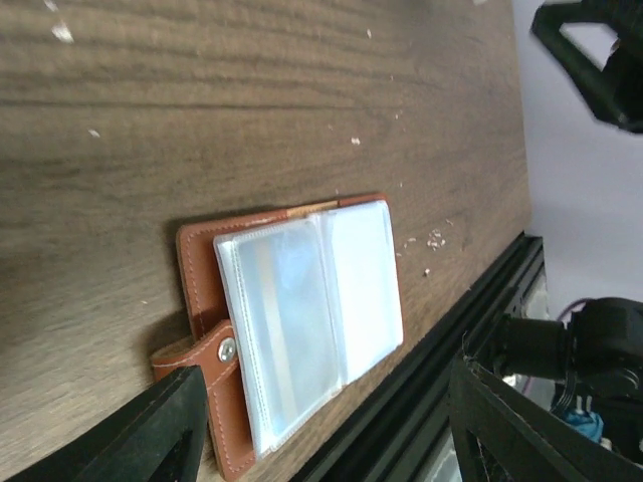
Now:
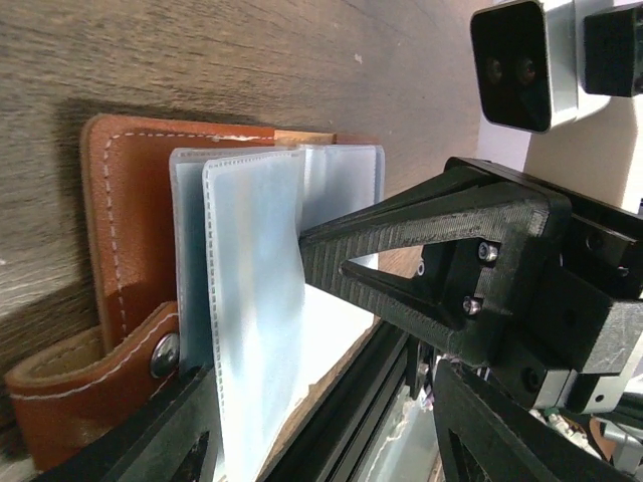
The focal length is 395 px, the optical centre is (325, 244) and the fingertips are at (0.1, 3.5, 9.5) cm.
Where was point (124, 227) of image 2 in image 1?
[199, 280]
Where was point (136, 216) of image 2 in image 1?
[206, 274]
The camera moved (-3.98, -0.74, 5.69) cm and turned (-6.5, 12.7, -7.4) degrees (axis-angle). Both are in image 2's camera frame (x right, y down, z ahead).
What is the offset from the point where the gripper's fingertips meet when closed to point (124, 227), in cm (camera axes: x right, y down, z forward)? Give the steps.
In image 1: (199, 280)
Lens distortion: small
Corrected for the turn = (199, 280) rotated by (6.5, -12.7, 7.4) degrees = (93, 212)
Disparity in x = 93 - 124 = -31 px
Pixels from centre = 93 - 325 = -232 px
Depth = (focal length * move right - pixels from centre * move ahead) / disparity = (395 * (-3.98) - (-232) * 5.69) / (-31) = (-1572.1 - (-1320.08)) / (-31) = -252.02 / (-31) = 8.1 cm
Right of the camera = (x - centre x) * depth / focal length = (124 - 325) * 8.1 / 395 = -4.1 cm
Down from the camera = (y - centre y) * depth / focal length = (227 - 244) * 8.1 / 395 = -0.3 cm
Offset = (right, down, depth) - fingertips = (-4.1, -0.3, 8.1) - (0.1, 3.5, 9.5) = (-4.2, -3.8, -1.4) cm
Between the fingers? no
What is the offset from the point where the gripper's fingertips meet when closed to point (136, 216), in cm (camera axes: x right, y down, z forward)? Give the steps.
In image 1: (206, 274)
Lens distortion: small
Corrected for the turn = (206, 274) rotated by (6.5, -12.7, 7.4) degrees = (102, 207)
Disparity in x = 102 - 136 = -34 px
Pixels from centre = 102 - 325 = -223 px
Depth = (focal length * move right - pixels from centre * move ahead) / disparity = (395 * (-3.98) - (-223) * 5.69) / (-34) = (-1572.1 - (-1268.87)) / (-34) = -303.23 / (-34) = 8.9 cm
Right of the camera = (x - centre x) * depth / focal length = (136 - 325) * 8.9 / 395 = -4.3 cm
Down from the camera = (y - centre y) * depth / focal length = (216 - 244) * 8.9 / 395 = -0.6 cm
Offset = (right, down, depth) - fingertips = (-4.3, -0.6, 8.9) - (0.1, 3.5, 9.5) = (-4.4, -4.1, -0.6) cm
Between the fingers? no
